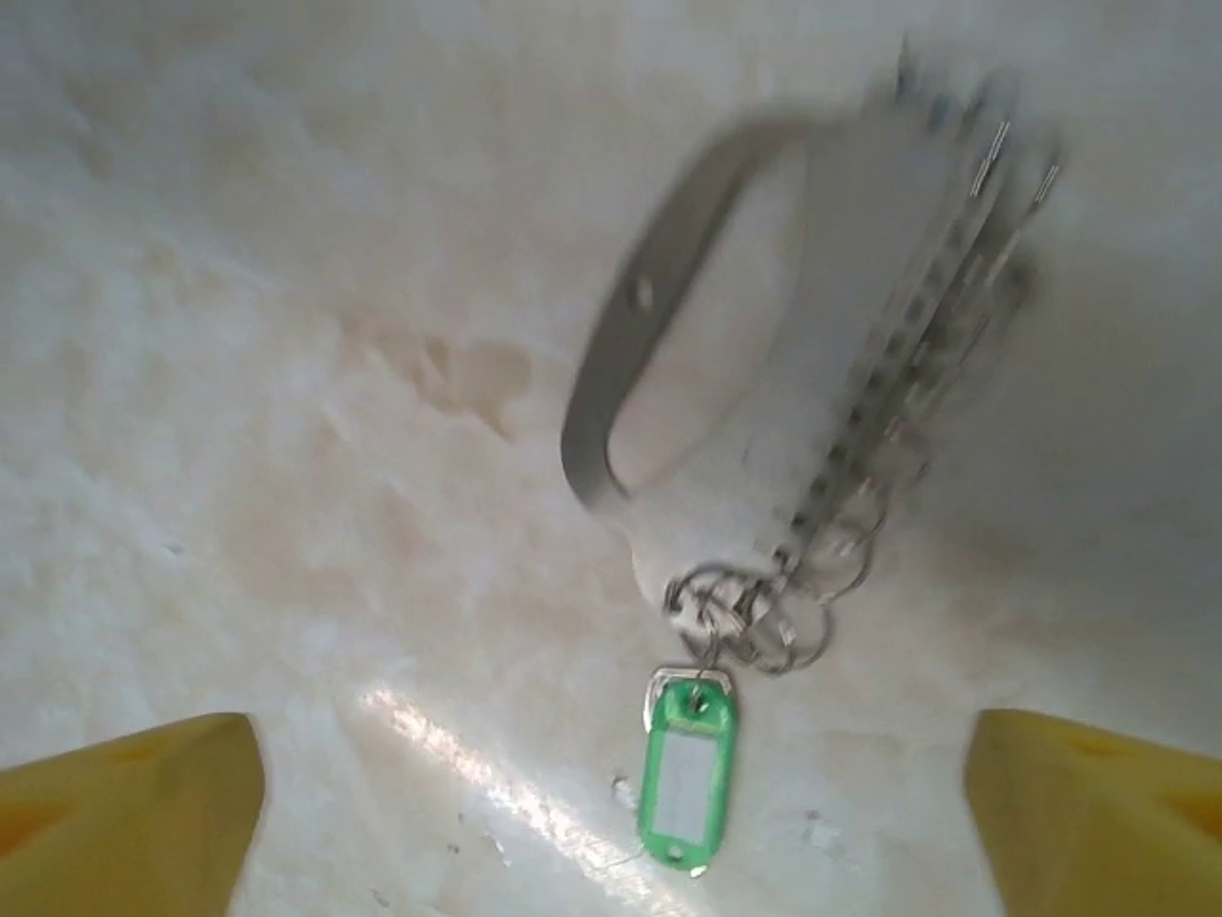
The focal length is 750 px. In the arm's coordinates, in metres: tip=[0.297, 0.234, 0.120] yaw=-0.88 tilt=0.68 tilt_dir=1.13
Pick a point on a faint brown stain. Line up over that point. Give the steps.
Faint brown stain: at (468, 373)
Spot straight below the gripper: (753, 663)
Offset right in the picture: about -0.085 m
Offset up in the picture: about 0.086 m
Picture right, in the arm's axes = (cos(yaw), sin(yaw)) = (cos(-0.88), sin(-0.88)) = (0.637, -0.771)
Picture up, in the arm's axes = (-sin(yaw), cos(yaw)) = (0.771, 0.637)
Move = offset right * picture right + offset up * picture up = -0.085 * (0.637, -0.771) + 0.086 * (0.771, 0.637) = (0.012, 0.120) m
Target = tip + move = (0.297, 0.234) + (0.012, 0.120) = (0.309, 0.354) m
Distance to move = sqrt(0.012^2 + 0.120^2) = 0.121 m
Lined up already (within 0.02 m)? 0.121 >= 0.02, so no
